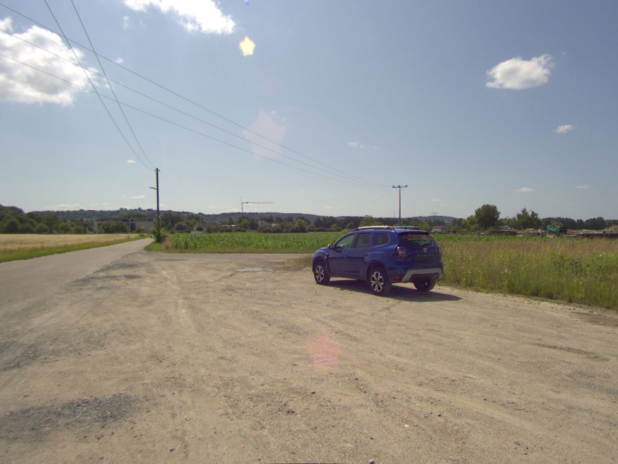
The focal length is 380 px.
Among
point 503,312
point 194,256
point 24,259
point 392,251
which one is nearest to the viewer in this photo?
point 503,312

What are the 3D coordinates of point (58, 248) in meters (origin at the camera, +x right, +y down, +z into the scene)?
(-17.34, 1.06, 26.26)

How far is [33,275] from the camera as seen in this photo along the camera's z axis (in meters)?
12.0

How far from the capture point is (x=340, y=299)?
27.0 feet

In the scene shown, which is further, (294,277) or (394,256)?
(294,277)

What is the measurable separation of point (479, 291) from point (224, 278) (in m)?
7.54

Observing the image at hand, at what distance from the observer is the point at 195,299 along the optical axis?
8.39 meters

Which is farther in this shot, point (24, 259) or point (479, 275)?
point (24, 259)

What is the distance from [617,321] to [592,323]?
0.67 m

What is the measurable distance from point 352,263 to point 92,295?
20.8ft

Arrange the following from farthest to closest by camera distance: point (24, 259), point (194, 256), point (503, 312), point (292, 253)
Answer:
1. point (292, 253)
2. point (194, 256)
3. point (24, 259)
4. point (503, 312)

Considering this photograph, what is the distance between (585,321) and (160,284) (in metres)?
9.97

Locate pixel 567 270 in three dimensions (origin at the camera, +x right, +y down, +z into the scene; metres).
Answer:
(6.60, 0.94, 9.72)

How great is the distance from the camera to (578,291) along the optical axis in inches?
345

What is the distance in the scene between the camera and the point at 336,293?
9016 millimetres

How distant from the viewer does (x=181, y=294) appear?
9229mm

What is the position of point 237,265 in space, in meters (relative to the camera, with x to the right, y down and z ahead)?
(-3.07, 1.38, 16.35)

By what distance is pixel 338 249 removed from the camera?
10.9 m

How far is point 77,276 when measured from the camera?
1207cm

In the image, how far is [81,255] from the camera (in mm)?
20509

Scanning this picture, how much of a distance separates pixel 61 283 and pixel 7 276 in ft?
8.28

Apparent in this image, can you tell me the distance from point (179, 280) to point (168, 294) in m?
2.71

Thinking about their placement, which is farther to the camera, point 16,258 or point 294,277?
point 16,258
